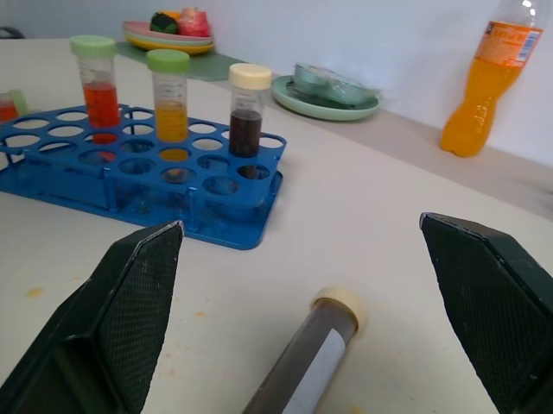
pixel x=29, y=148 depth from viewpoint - 27.6 cm
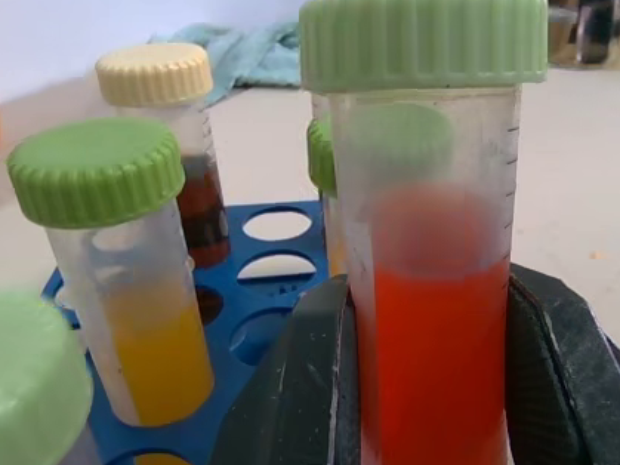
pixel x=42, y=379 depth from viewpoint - 8.3 cm
